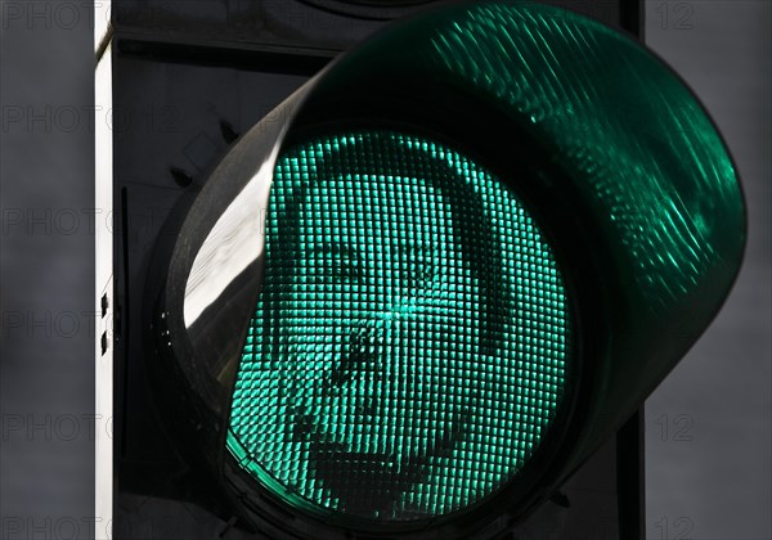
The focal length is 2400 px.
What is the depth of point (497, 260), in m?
1.291
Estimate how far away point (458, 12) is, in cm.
123.1
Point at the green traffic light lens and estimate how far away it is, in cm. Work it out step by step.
Position in the image: (398, 332)
Opposite edges: (382, 517), (413, 135)
Apparent size = sqrt((413 - 382)**2 + (517 - 135)**2) = 383 px
Physical size ~ 20.0 cm
Depth = focal length * physical size / apparent size = 2400 * 20.0 / 383 = 125.3 cm
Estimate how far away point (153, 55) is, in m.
1.276
